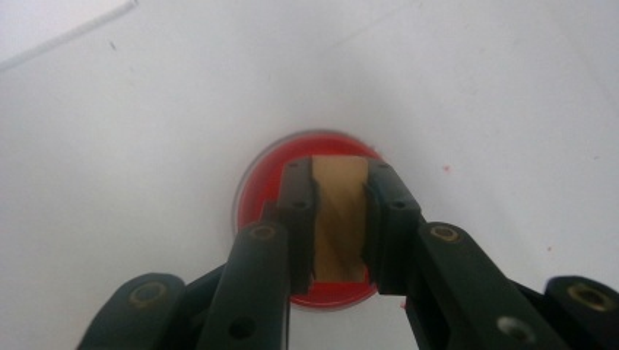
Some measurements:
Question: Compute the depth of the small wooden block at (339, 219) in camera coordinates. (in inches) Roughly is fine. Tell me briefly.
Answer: Somewhere near 4 in.

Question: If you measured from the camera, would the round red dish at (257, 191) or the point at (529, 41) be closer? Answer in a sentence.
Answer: Pretty sure it's the round red dish at (257, 191).

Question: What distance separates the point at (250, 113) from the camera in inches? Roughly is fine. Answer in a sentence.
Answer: I'd estimate 6 in.

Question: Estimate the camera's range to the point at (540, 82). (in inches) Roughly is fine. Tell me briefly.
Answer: Roughly 7 in from the viewpoint.

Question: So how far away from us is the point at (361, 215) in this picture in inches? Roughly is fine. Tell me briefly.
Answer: Roughly 4 in.

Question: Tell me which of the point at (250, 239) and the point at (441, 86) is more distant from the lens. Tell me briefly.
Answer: The point at (441, 86), I'd say.

